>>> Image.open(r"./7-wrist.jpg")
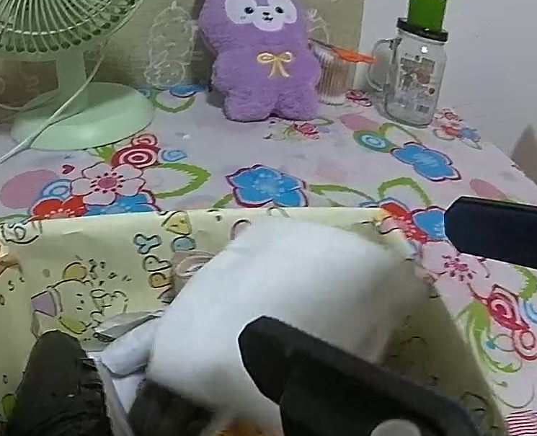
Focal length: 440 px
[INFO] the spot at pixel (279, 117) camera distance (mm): 553
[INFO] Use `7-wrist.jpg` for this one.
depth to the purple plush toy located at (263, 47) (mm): 503
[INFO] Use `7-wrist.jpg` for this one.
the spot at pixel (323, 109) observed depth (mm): 593
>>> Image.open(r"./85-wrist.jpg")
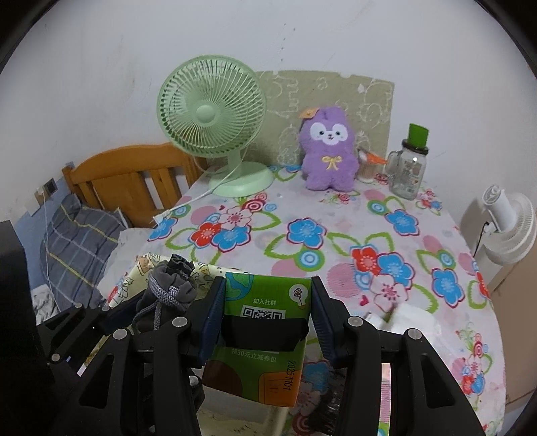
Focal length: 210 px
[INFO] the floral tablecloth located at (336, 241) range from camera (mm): 352
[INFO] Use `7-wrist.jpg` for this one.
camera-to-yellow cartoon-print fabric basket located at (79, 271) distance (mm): 193
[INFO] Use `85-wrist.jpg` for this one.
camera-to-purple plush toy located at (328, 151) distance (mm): 435
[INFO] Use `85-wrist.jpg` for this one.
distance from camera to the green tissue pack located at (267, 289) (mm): 110
